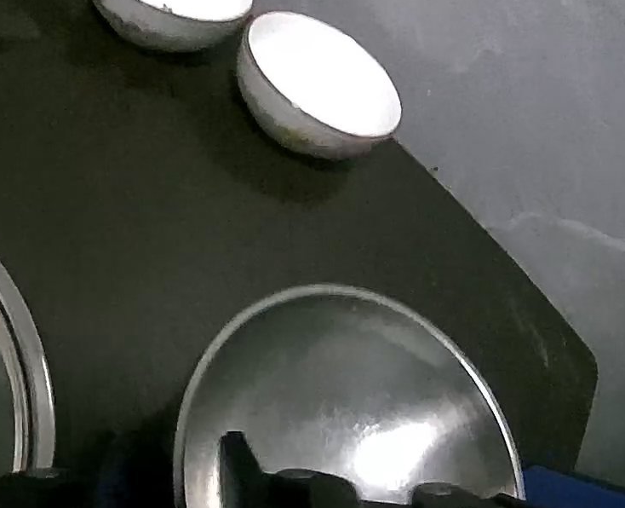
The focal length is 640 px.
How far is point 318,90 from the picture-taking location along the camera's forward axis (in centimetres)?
32.4

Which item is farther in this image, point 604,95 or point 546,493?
point 604,95

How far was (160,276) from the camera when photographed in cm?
23.6

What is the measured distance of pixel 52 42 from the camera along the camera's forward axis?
27.6 cm

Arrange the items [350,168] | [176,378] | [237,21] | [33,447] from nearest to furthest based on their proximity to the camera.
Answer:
1. [33,447]
2. [176,378]
3. [237,21]
4. [350,168]

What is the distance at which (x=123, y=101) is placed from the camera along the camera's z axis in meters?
0.277

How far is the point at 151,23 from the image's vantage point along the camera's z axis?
0.277 m

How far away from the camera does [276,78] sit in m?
0.313

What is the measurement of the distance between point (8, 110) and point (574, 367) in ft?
1.084

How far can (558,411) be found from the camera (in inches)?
12.73

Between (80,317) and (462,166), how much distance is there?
0.805 ft

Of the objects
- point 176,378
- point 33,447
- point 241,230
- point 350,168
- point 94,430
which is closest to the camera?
point 33,447

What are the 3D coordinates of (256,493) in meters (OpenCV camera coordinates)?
(-0.009, 0.041, 0.104)

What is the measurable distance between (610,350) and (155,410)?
0.300 m

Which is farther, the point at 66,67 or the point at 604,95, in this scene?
the point at 604,95

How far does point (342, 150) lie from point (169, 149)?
0.082m

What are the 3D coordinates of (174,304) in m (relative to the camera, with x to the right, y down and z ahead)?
(-0.051, 0.019, 0.233)

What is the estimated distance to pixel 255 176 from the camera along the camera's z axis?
0.965 feet

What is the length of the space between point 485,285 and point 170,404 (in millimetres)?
202

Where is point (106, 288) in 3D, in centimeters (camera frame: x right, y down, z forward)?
(-7.4, 1.2, 22.0)

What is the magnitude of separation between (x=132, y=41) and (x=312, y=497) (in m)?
0.260

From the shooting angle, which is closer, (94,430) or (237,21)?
(94,430)

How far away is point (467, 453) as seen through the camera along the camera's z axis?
0.689ft
